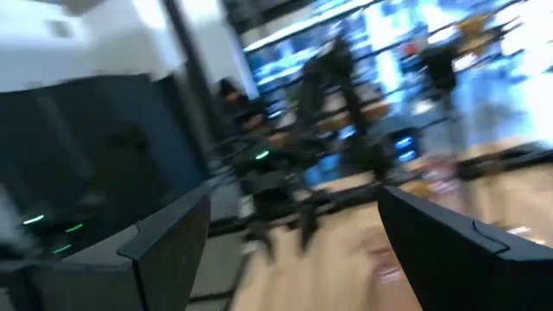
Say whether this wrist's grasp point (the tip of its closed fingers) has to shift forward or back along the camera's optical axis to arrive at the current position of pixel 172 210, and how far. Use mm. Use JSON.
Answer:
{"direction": "back", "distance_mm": 27}

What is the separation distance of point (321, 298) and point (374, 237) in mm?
185

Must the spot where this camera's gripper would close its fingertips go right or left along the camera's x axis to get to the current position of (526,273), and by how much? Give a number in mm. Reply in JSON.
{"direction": "right", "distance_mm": 38}

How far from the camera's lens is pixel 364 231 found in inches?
25.44

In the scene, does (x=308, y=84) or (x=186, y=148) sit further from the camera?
(x=186, y=148)

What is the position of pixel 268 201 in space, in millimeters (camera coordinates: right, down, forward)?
(-12, 84, 491)

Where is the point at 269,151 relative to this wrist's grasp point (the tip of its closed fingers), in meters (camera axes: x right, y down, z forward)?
(-0.022, -0.022, 0.411)

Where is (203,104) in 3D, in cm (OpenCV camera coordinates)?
(-18.8, -12.8, 74.0)

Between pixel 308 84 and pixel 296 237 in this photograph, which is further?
pixel 296 237

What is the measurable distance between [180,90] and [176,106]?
9.13 inches

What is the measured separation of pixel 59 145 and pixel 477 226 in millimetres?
2815

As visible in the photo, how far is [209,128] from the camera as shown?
75.0 cm

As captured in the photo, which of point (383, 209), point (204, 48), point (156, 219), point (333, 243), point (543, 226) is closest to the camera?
point (156, 219)

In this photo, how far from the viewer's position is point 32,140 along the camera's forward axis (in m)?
2.088

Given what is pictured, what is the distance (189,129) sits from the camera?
13.205ft

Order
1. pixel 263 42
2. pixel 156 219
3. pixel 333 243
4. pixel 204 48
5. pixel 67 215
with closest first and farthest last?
pixel 156 219
pixel 333 243
pixel 67 215
pixel 204 48
pixel 263 42

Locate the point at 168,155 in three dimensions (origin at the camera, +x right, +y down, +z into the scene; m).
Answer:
(-1.332, 0.031, 3.494)

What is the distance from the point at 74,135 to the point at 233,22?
7.719 ft

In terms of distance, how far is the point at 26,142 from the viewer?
2.052m

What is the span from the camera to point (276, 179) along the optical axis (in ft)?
1.541

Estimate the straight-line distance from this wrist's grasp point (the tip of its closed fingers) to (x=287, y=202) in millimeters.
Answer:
382

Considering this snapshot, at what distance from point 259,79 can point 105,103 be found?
6.246 ft

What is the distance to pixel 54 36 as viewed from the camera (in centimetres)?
313.7

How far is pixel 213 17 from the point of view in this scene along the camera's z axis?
3.438 metres

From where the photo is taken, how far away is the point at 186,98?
393.4 cm

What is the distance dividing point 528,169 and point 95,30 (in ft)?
14.228
